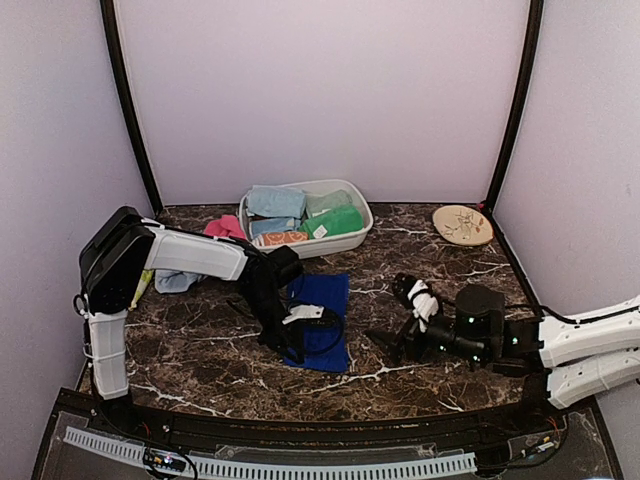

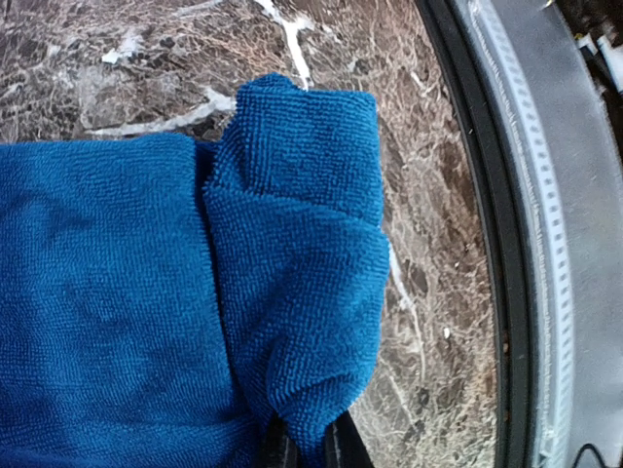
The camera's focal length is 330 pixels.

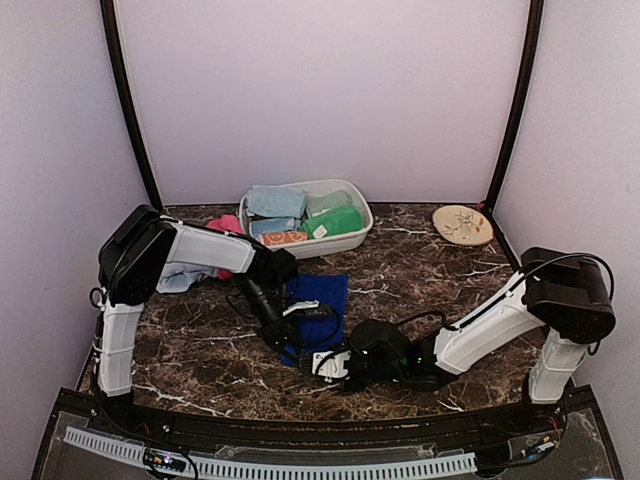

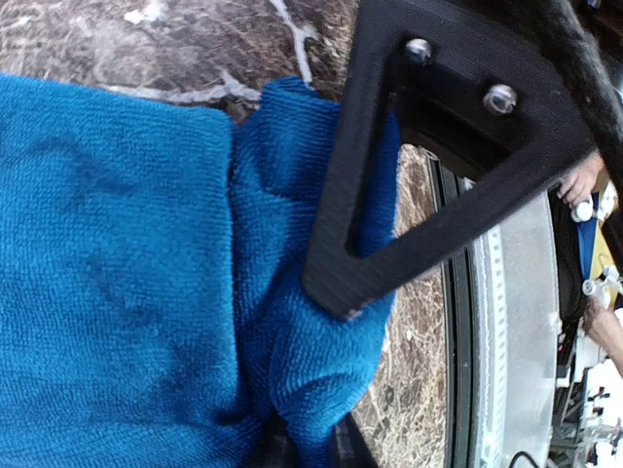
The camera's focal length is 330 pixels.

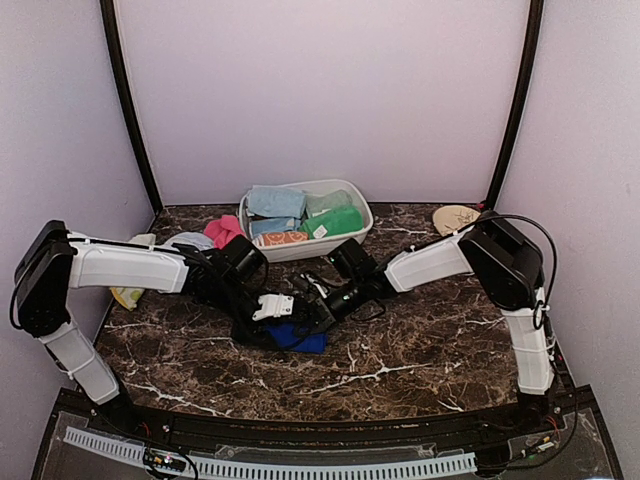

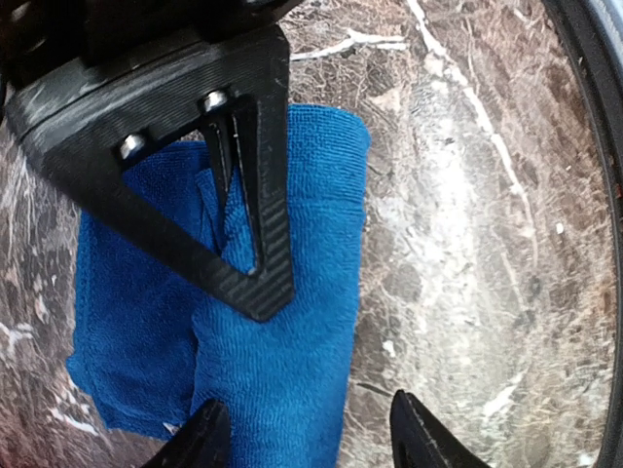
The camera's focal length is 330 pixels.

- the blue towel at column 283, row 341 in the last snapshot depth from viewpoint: 96 millimeters
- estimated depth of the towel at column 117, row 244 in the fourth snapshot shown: 73 millimeters
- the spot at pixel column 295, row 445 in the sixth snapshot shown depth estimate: 87 millimeters
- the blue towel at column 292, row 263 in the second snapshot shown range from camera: 81 millimeters
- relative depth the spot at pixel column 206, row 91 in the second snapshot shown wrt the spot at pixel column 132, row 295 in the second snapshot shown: 34 millimeters
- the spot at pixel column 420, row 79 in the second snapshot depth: 163 millimeters
